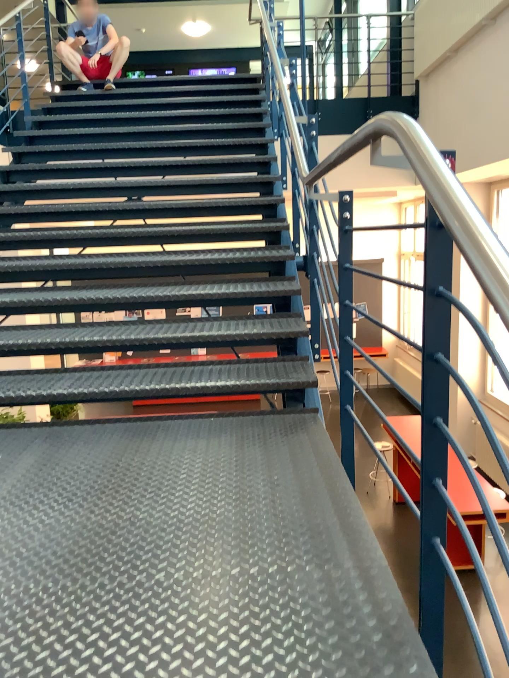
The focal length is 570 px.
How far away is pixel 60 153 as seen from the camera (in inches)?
179

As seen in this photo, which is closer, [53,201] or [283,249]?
[283,249]

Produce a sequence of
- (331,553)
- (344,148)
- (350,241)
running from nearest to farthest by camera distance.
(344,148) < (331,553) < (350,241)

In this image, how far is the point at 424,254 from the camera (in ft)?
3.73

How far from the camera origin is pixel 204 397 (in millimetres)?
2502

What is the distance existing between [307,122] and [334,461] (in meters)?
2.15

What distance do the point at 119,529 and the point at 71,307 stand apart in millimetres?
1684

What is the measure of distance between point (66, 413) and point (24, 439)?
0.71 ft

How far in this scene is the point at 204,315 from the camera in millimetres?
2979

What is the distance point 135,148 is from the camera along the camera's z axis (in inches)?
183

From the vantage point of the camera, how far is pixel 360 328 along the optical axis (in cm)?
204

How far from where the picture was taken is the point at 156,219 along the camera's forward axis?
3.76 metres

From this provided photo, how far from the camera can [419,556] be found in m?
1.27

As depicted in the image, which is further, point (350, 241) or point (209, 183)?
point (209, 183)

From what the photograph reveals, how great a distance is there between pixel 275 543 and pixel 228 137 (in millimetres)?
3799

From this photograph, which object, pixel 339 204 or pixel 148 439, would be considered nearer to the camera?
pixel 339 204

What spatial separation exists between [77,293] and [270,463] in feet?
5.34

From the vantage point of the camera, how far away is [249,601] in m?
1.23

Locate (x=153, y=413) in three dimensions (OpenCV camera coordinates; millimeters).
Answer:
(-440, 361, 2498)

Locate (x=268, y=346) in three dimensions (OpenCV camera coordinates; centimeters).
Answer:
(7, 8, 284)

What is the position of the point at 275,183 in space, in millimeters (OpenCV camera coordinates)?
(156, -1043, 3963)

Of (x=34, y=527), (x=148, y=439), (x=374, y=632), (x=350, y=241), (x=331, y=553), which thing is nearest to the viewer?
(x=374, y=632)

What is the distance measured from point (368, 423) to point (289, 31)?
265 centimetres
